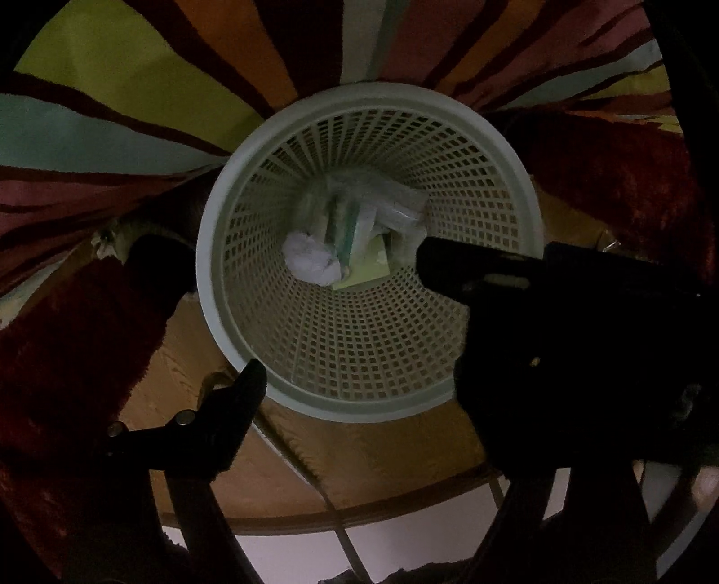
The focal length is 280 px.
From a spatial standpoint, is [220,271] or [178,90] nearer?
[178,90]

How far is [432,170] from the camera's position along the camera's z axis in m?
0.24

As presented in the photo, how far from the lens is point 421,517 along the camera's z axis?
1.990ft

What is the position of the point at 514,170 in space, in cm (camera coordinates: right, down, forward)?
(10.7, -8.4, 15.5)

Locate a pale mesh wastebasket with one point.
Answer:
(366, 251)

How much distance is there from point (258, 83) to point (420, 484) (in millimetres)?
943

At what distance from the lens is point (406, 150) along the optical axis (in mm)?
232

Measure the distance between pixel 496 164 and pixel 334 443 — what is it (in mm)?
595

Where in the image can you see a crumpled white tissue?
[311, 262]

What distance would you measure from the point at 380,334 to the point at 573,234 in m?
0.45

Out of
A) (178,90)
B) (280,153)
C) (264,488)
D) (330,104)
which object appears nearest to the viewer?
(178,90)

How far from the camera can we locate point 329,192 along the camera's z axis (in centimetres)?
31.1

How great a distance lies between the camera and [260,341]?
20.5 centimetres

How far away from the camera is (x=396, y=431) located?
0.57m

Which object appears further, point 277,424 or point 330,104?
point 277,424

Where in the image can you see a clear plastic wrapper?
[386, 211]

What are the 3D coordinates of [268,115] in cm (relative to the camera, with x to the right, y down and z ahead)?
(-5.0, -9.7, 12.3)

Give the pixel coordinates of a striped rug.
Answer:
(135, 90)

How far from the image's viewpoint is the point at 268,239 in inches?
10.34

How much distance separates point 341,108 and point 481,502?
93.7 cm

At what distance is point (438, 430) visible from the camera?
0.59 metres
